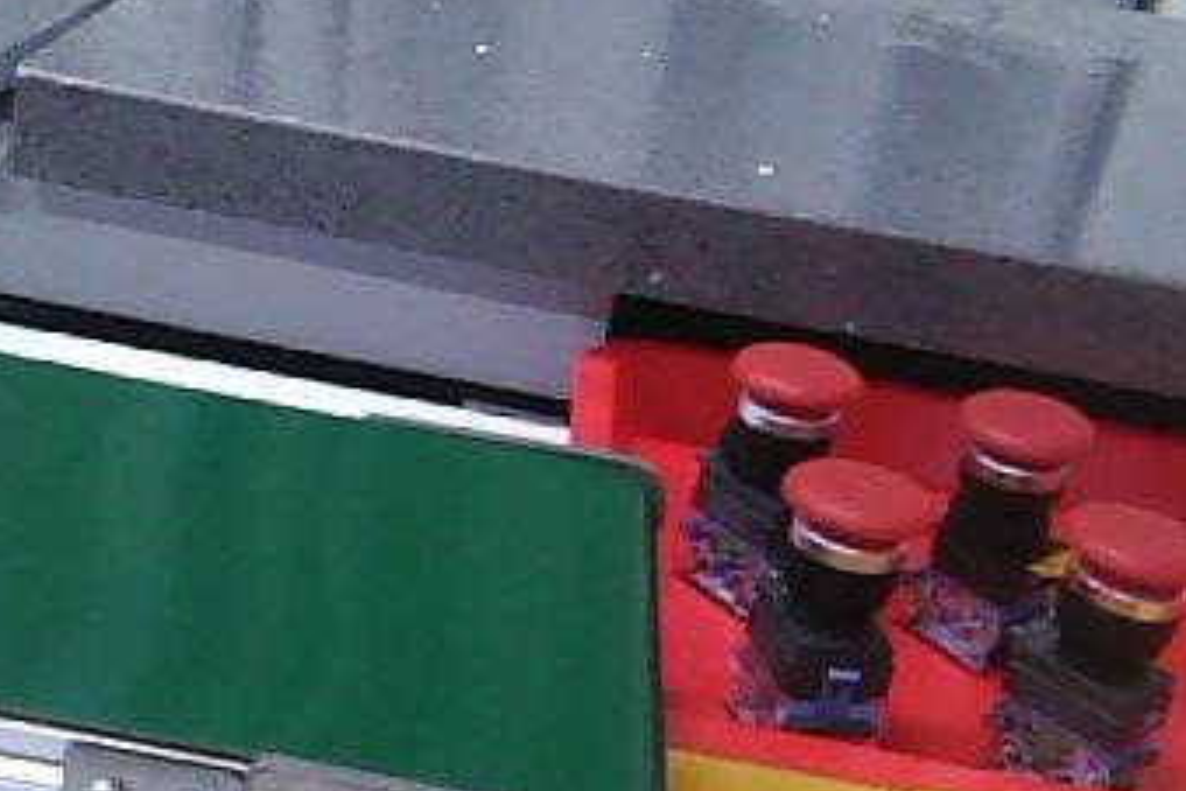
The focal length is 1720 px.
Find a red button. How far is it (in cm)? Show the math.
Position in the image: (862, 502)
Endpoints: (786, 486), (932, 523)
Apparent span = sqrt((932 - 786)^2 + (523 - 486)^2) = 151 px
True span ≈ 3.5 cm
Distance from the camera = focal length * true span / apparent span = 1720 * 3.5 / 151 = 39.9 cm
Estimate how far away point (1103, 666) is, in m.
0.43
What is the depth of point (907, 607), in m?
0.53
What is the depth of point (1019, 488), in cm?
47.8
